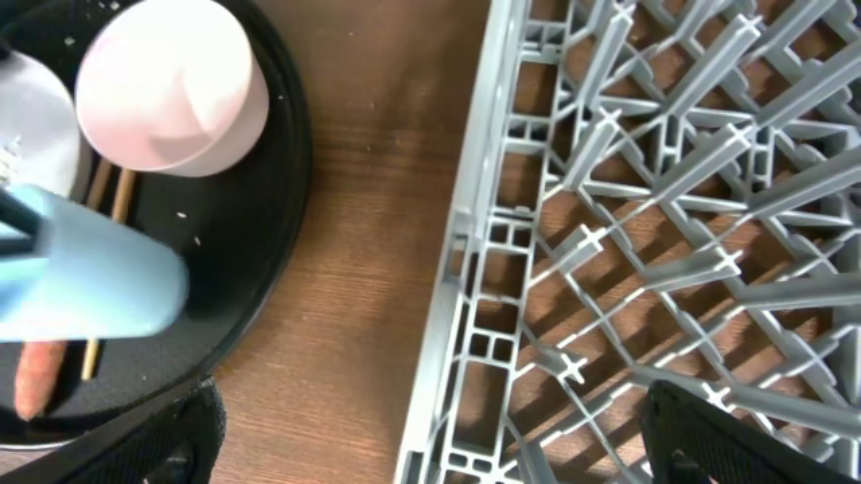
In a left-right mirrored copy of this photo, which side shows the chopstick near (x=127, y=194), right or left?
right
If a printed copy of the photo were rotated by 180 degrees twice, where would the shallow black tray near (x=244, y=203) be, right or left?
left
